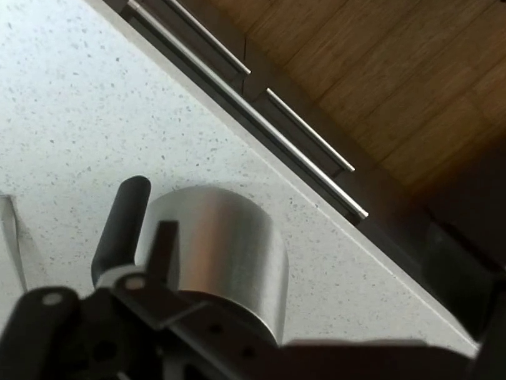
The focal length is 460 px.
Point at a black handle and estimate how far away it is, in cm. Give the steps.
Pixel: (122, 228)
Endpoints: (104, 226), (138, 238)
Size in the image = sqrt((138 - 104)**2 + (238 - 226)**2) = 36 px
Real size ~ 2.5 cm
Distance from the camera = focal length * real size / size in the image = 460 * 2.5 / 36 = 31.9 cm
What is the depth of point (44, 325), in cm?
9.7
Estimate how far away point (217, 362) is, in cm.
8.2
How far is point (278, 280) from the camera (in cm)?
36.6
